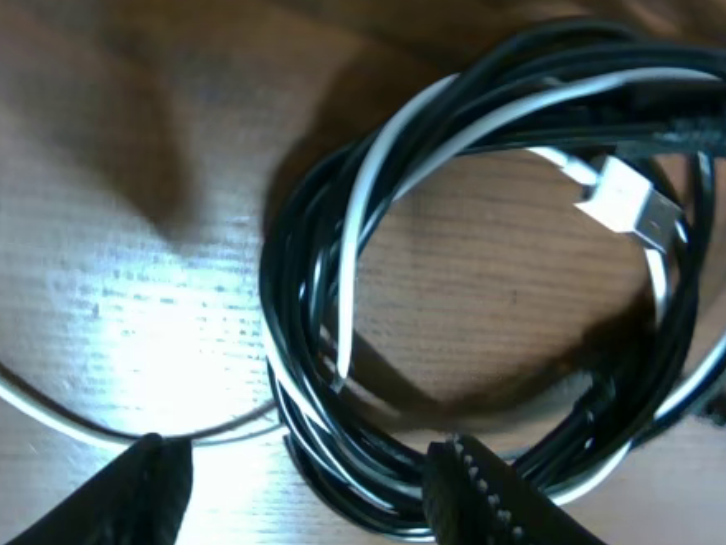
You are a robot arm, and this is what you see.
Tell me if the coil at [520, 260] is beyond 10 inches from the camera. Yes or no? No
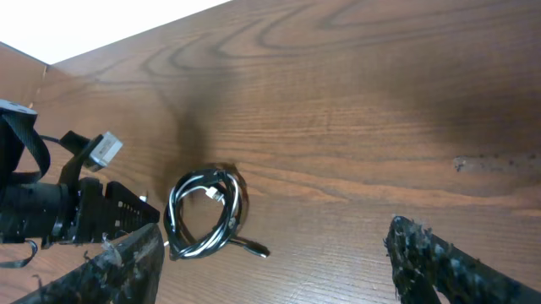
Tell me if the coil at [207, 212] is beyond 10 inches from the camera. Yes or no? Yes
